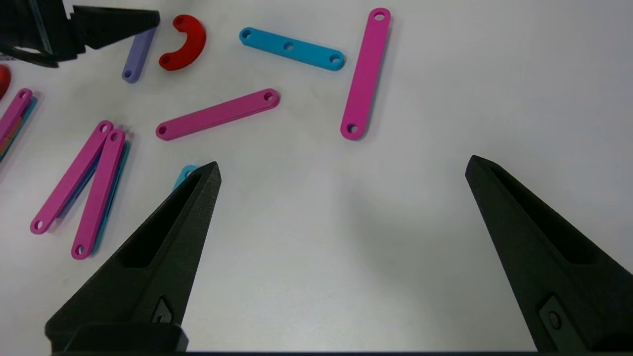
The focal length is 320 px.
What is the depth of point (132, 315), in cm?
6.9
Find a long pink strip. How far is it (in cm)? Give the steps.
Location: (47, 215)
Edges: (35, 233), (110, 122)
Size in pixels = √((110 − 35)² + (233 − 122)²) = 134 px
True size ≈ 12.9 cm
Depth = focal length × true size ÷ size in pixels = 320 × 12.9 ÷ 134 = 30.8 cm
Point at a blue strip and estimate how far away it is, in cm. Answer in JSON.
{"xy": [324, 57], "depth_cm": 29.7}
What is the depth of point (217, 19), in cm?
35.1
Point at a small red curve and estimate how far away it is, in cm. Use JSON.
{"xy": [176, 60], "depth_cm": 33.9}
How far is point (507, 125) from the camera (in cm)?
25.0
